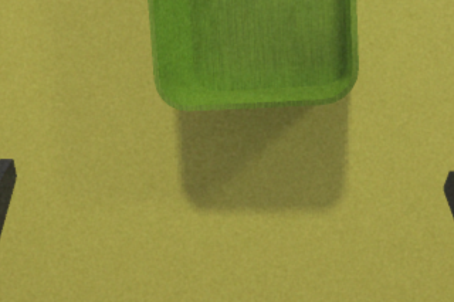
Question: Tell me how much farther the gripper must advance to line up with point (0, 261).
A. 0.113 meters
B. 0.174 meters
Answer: B.

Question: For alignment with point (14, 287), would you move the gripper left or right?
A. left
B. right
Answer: A.

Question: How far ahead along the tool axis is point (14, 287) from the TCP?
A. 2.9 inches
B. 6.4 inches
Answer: B.

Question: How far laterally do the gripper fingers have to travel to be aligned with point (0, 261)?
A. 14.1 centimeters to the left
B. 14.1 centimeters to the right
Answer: A.

